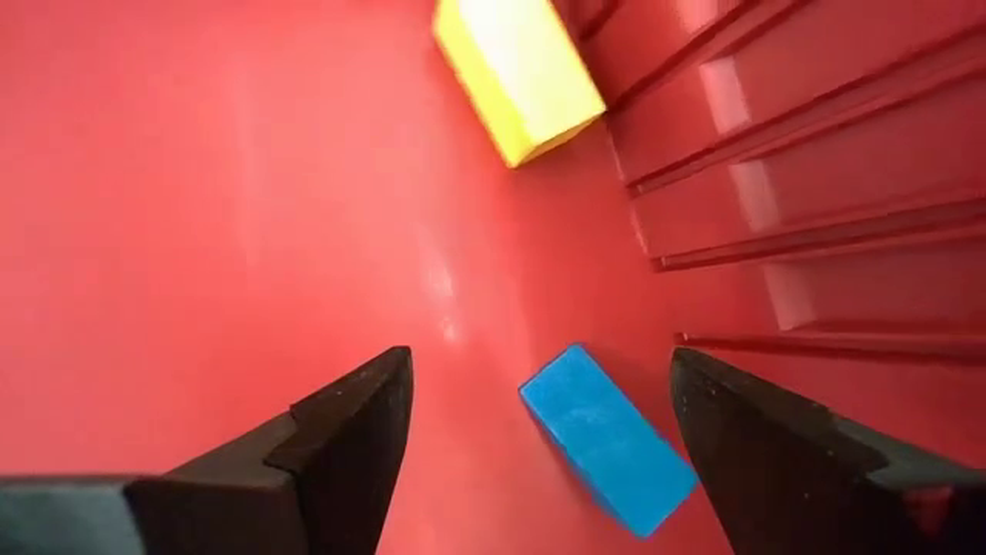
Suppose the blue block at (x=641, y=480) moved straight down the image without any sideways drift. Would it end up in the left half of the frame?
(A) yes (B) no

(B) no

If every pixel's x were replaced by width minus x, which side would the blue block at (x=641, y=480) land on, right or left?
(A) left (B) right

(A) left

